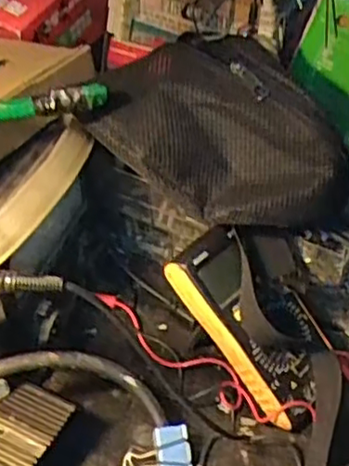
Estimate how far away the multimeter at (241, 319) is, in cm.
55.5
